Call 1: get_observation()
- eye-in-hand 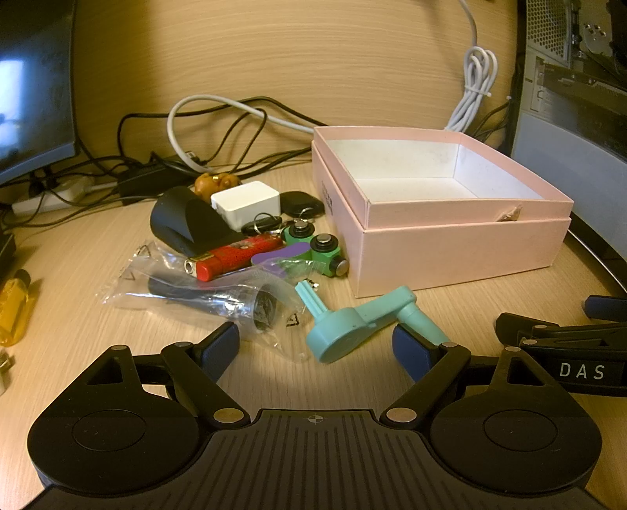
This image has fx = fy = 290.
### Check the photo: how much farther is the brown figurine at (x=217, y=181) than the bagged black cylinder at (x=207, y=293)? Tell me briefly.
by 4.6 in

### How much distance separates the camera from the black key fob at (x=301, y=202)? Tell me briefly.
Maybe 10.6 in.

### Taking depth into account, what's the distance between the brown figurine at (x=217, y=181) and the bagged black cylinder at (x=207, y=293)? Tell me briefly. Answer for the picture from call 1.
I'd say 6.1 in.

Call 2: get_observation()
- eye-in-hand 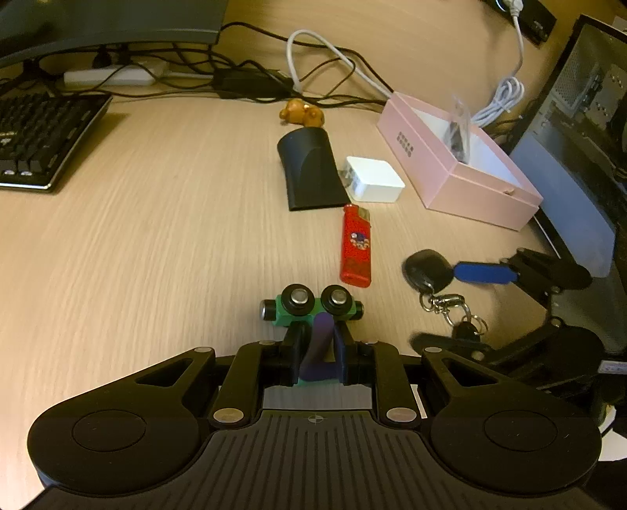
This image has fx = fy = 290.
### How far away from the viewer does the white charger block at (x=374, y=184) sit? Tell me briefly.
I'd say 10.5 in.

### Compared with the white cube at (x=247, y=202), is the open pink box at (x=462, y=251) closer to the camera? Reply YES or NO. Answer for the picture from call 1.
YES.

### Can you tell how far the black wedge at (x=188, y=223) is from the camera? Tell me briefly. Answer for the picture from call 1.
It's roughly 7.7 in from the lens.

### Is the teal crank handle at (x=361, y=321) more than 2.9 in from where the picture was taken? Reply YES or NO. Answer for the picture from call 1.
YES.

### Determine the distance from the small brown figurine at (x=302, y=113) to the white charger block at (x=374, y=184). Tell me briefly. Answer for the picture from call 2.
Around 5.6 in.

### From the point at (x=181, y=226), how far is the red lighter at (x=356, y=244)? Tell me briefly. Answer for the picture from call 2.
Looks like 5.2 in.

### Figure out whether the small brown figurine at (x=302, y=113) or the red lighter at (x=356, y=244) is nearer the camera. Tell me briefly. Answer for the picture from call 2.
the red lighter

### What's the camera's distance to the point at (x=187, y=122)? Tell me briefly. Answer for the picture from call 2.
Close to 11.2 in.

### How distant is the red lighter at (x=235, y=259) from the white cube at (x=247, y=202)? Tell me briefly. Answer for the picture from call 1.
Just about 3.2 in.

